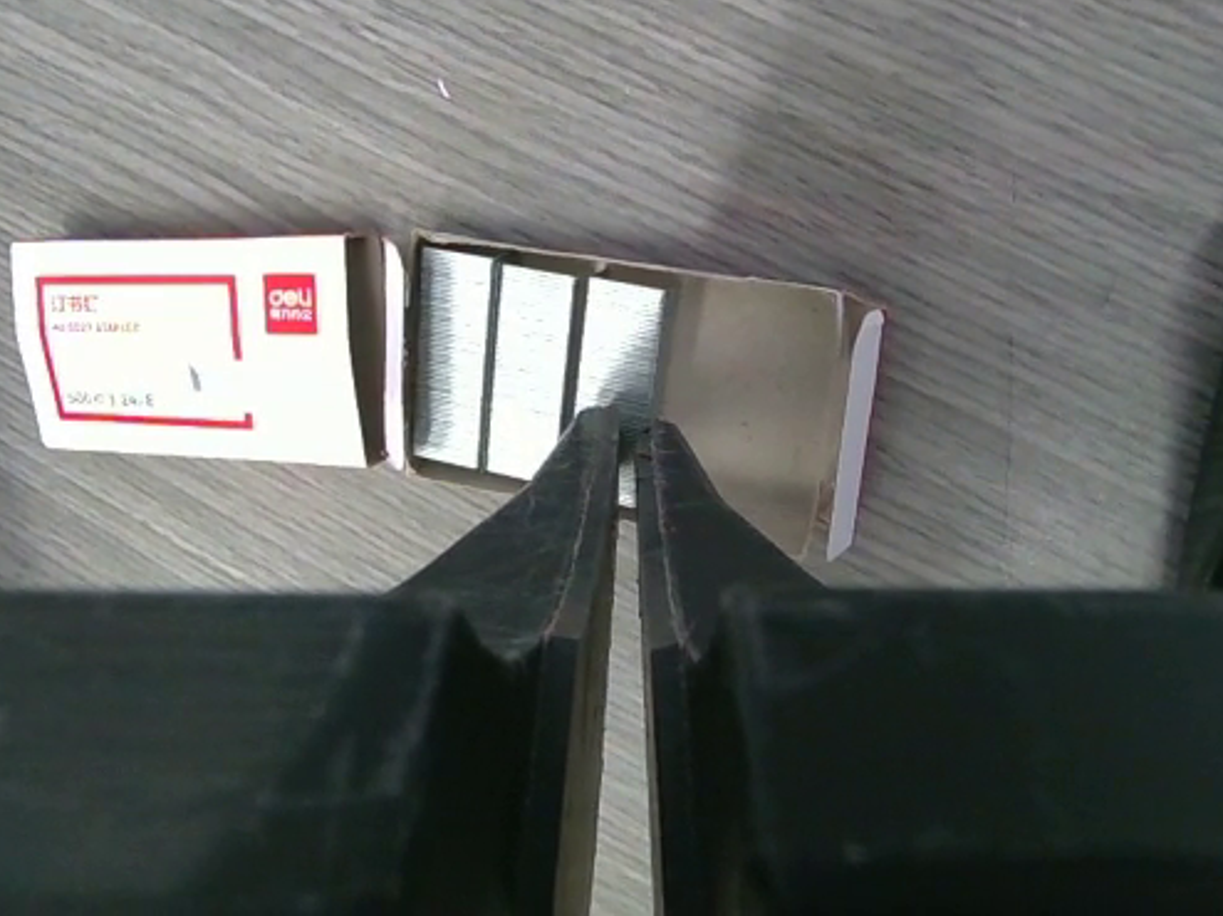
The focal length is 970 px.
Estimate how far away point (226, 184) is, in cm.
16.9
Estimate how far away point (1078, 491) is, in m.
0.14
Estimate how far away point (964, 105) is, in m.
0.13
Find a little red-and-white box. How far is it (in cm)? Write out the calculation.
Pixel: (201, 347)
Opposite edges: (195, 240), (197, 453)
Apparent size = sqrt((197 - 195)^2 + (453 - 240)^2) = 213 px
Physical size ≈ 3.8 cm
Depth = focal length * physical size / apparent size = 970 * 3.8 / 213 = 17.3 cm
